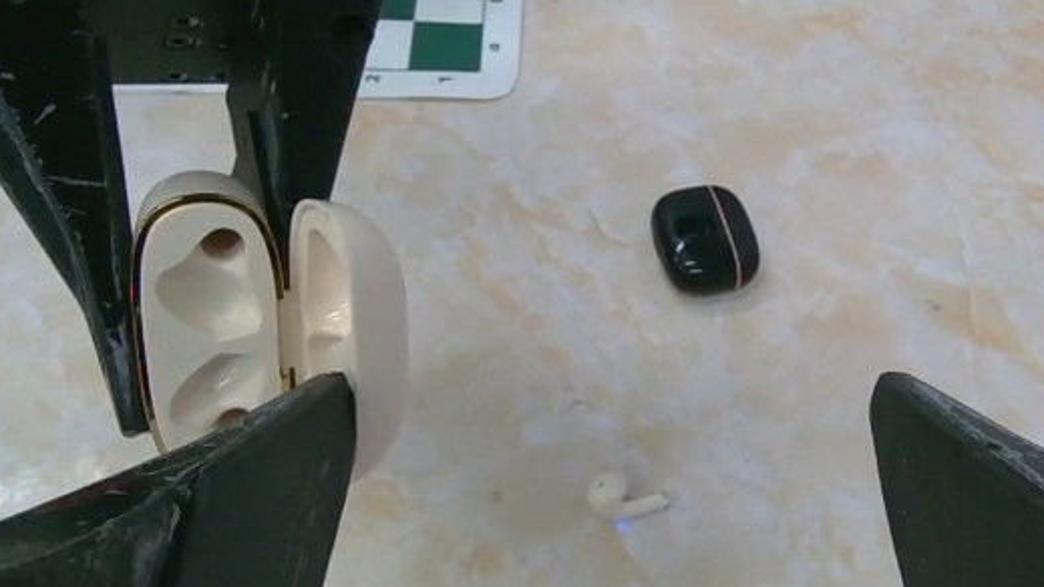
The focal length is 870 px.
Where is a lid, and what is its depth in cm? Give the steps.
Pixel: (344, 264)
Endpoints: (290, 338), (407, 338)
Size in pixels = 407 - 290 = 117 px
Actual size ≈ 2.1 cm
Depth = focal length · actual size / size in pixels = 870 · 2.1 / 117 = 15.6 cm
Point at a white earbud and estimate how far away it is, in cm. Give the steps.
Pixel: (610, 505)
Endpoints: (589, 485), (649, 514)
Size in pixels = √((649 - 589)² + (514 - 485)²) = 67 px
Actual size ≈ 2.7 cm
Depth = focal length · actual size / size in pixels = 870 · 2.7 / 67 = 35.1 cm
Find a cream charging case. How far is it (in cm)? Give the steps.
Pixel: (250, 330)
Endpoints: (135, 303), (406, 342)
Size in pixels = √((406 - 135)² + (342 - 303)²) = 274 px
Actual size ≈ 4.3 cm
Depth = focal length · actual size / size in pixels = 870 · 4.3 / 274 = 13.7 cm
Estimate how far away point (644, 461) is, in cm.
35.5
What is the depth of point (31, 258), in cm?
37.8
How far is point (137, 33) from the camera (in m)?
0.175
